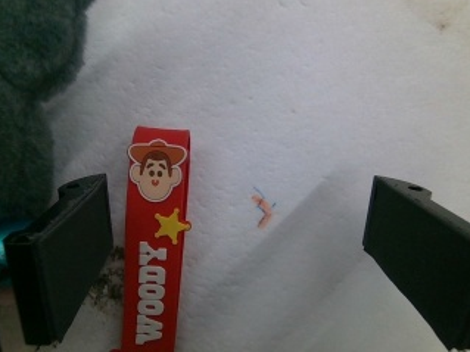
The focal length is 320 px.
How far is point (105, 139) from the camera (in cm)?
10.5
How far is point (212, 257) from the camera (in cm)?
10.3
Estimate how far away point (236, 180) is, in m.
0.105
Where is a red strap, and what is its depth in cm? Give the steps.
Position in the image: (156, 226)
Opposite edges: (125, 239), (184, 240)
Size in the image = √((184 − 125)² + (240 − 239)²) = 59 px
True size ≈ 1.7 cm
Depth = focal length × true size ÷ size in the image = 320 × 1.7 ÷ 59 = 9.2 cm
